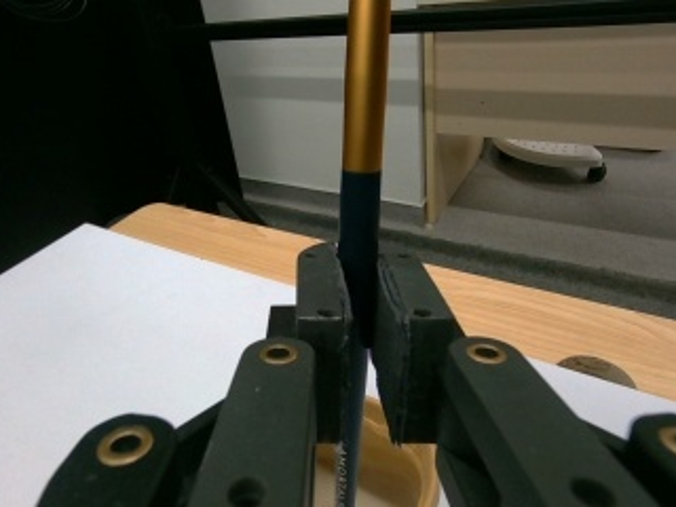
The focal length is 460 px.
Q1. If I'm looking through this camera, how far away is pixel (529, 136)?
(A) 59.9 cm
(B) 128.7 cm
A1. (B)

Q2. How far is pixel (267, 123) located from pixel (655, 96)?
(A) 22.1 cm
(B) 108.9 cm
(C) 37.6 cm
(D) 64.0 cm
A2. (B)

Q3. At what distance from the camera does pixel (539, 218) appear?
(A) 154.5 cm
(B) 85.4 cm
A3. (A)

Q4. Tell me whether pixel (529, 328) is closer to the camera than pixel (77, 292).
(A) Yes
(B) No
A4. (A)

